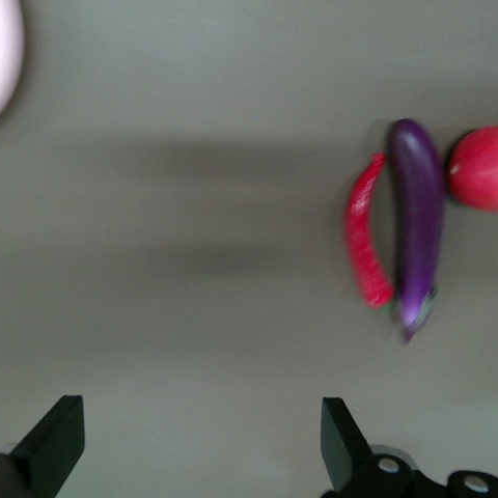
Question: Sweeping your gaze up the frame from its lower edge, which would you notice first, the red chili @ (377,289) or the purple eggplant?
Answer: the red chili

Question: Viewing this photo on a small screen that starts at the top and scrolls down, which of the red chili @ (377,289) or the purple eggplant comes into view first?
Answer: the purple eggplant

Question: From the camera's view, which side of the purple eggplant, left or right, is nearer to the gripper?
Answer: left

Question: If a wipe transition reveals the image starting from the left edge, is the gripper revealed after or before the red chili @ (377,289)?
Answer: before

